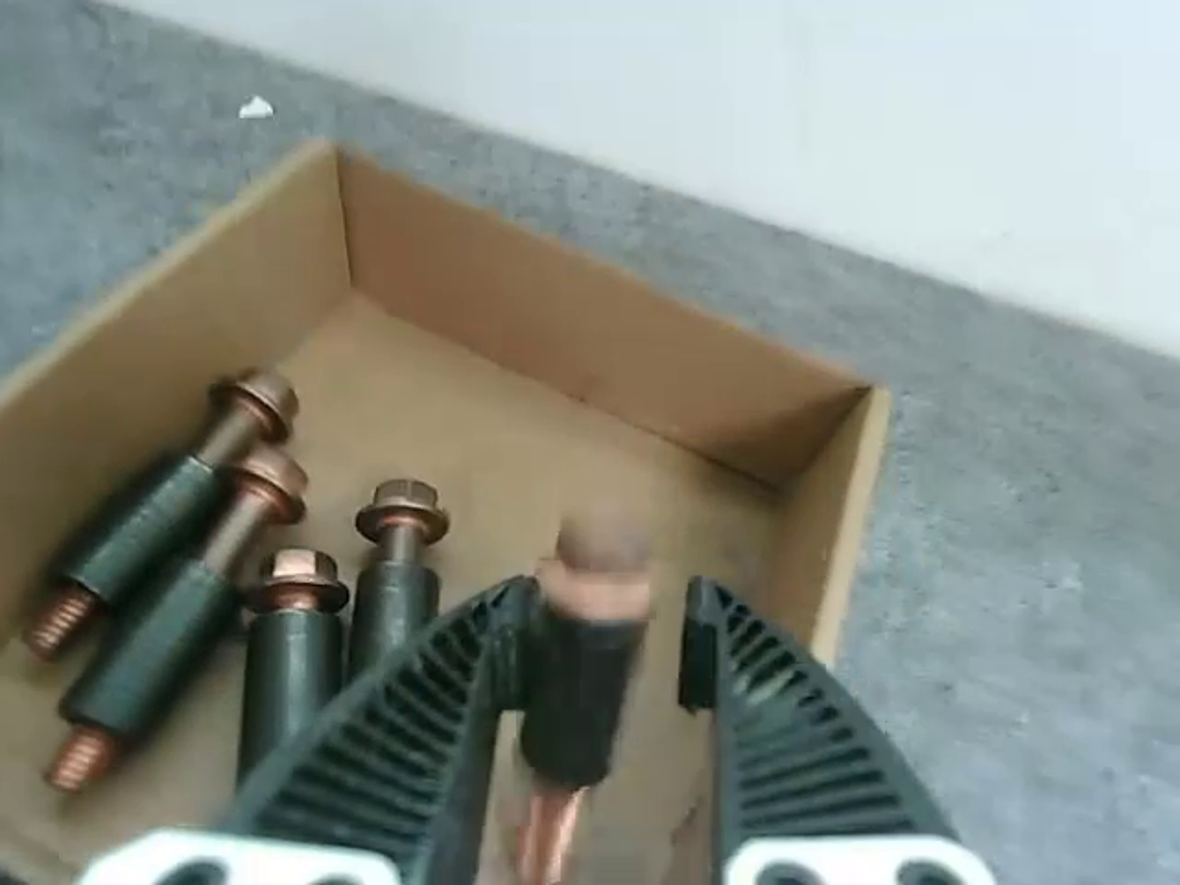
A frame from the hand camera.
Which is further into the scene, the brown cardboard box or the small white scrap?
the small white scrap
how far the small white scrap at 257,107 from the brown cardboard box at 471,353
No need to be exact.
13 centimetres
